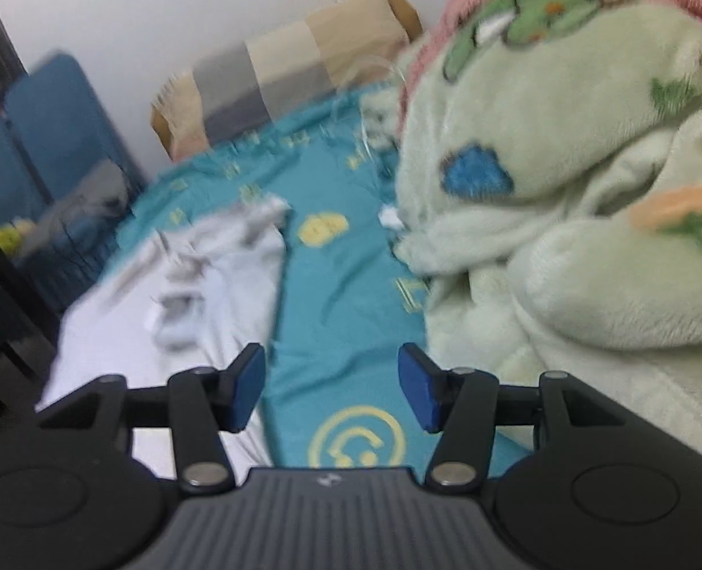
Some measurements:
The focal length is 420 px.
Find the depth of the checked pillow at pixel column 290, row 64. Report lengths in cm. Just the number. 97.6
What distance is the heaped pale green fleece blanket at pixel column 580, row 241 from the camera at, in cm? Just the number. 16.9
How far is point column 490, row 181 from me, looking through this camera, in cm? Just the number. 27.5
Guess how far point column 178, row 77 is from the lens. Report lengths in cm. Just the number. 106.8
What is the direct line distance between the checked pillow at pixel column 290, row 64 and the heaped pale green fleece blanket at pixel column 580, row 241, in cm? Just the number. 100.7
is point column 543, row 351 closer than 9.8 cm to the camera No
